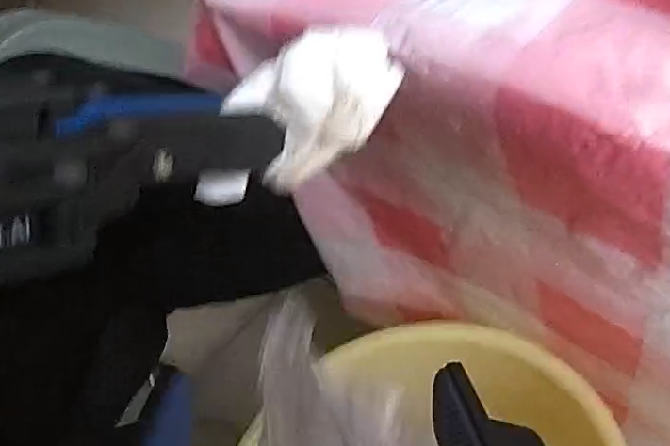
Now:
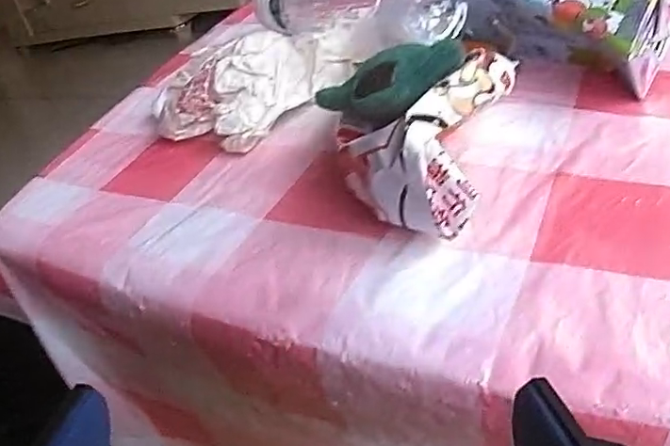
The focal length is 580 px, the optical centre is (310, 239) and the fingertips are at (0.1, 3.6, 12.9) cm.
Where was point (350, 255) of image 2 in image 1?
out of view
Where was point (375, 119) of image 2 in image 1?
out of view
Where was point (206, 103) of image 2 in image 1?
out of view
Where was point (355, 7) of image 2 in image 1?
out of view
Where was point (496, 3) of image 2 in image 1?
out of view
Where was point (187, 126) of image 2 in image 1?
out of view
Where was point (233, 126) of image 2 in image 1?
out of view
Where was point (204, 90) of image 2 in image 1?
out of view
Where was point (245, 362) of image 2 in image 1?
[562, 160]
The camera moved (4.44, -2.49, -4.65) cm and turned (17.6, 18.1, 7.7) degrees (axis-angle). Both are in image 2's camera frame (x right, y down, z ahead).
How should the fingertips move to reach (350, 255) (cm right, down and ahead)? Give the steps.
In image 1: out of view, so can't triangulate
Estimated depth ≈ 21.7 cm
Right of the camera = (x - centre x) × depth / focal length = (350 - 310) × 21.7 / 580 = 1.5 cm
Down from the camera = (y - centre y) × depth / focal length = (255 - 239) × 21.7 / 580 = 0.6 cm
From the fingertips = (right, down, depth) - fingertips = (1.5, 0.6, 21.7) - (0.1, 3.6, 12.9) = (1.4, -3.0, 8.8) cm
Between the fingers? no
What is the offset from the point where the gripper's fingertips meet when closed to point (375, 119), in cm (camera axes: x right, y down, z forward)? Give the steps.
In image 1: out of view, so can't triangulate
Estimated depth ≈ 21.3 cm
Right of the camera = (x - centre x) × depth / focal length = (375 - 310) × 21.3 / 580 = 2.4 cm
Down from the camera = (y - centre y) × depth / focal length = (119 - 239) × 21.3 / 580 = -4.4 cm
From the fingertips = (right, down, depth) - fingertips = (2.4, -4.4, 21.3) - (0.1, 3.6, 12.9) = (2.3, -8.0, 8.4) cm
Between the fingers? no
